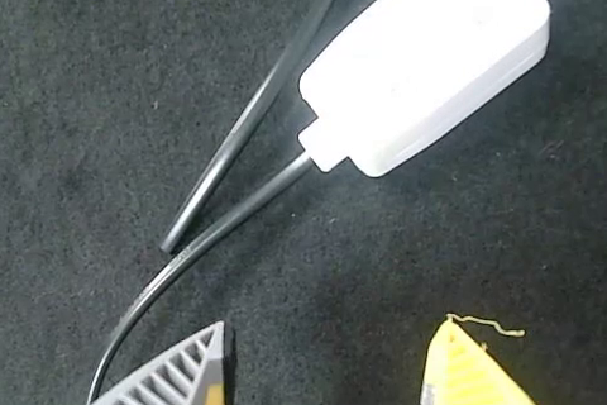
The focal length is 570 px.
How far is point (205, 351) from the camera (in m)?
0.11
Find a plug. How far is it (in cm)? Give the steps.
Position in the image: (457, 31)
Endpoints: (371, 6), (461, 120)
Apparent span = √((461 - 371)² + (120 - 6)²) = 145 px
Physical span ≈ 3.3 cm
Distance = focal length · physical span / apparent span = 570 · 3.3 / 145 = 13.0 cm
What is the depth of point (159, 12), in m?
0.17
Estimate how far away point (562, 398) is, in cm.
12.1
